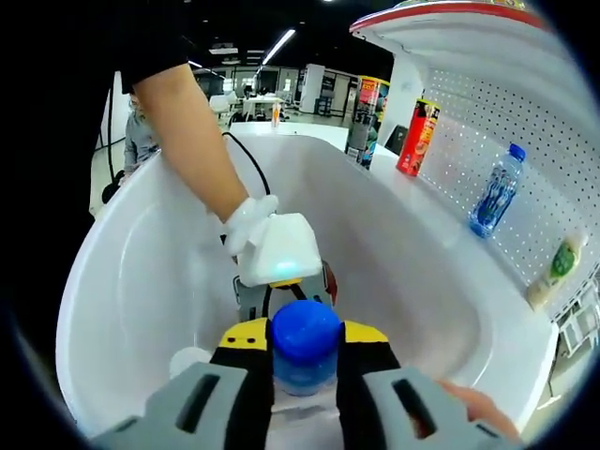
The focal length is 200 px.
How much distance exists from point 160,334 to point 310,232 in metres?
0.232

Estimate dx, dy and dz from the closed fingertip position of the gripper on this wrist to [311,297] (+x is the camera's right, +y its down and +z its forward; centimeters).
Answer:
(-0.8, 2.1, 7.1)

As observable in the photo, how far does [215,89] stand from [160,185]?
23.273 feet

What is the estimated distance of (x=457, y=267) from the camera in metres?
0.126

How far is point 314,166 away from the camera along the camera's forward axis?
34.3 centimetres

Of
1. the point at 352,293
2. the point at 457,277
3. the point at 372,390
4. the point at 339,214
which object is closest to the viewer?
the point at 372,390

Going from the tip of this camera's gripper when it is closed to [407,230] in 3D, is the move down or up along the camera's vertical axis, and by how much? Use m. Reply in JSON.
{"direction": "up", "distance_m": 0.051}

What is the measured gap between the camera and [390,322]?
18.2 centimetres

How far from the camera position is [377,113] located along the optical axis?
1.084 feet

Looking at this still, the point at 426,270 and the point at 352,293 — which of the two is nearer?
the point at 426,270

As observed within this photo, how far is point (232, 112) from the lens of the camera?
4654mm

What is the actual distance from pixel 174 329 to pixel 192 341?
0.042 metres

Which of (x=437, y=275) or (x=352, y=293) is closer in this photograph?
(x=437, y=275)

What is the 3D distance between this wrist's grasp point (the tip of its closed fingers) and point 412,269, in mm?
95

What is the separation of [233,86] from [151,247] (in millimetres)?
7076

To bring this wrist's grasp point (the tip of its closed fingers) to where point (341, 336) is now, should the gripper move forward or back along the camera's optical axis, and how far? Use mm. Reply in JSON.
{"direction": "back", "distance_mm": 36}

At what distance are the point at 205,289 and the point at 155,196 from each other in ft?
0.620

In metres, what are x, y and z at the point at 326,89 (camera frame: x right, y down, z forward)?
(0.590, -4.477, 5.367)

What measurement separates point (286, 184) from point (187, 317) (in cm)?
31.2

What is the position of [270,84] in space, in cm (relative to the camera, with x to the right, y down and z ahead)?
(-125.1, -460.9, 518.5)

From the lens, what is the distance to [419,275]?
0.157m

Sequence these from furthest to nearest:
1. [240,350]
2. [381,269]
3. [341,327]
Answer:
1. [381,269]
2. [341,327]
3. [240,350]

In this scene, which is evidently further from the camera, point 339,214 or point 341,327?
point 339,214

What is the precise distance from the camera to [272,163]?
354 millimetres

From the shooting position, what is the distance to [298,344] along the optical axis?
8.8cm

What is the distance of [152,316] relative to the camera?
16.5 centimetres

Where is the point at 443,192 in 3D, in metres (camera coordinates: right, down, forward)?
(0.367, -0.090, 0.442)
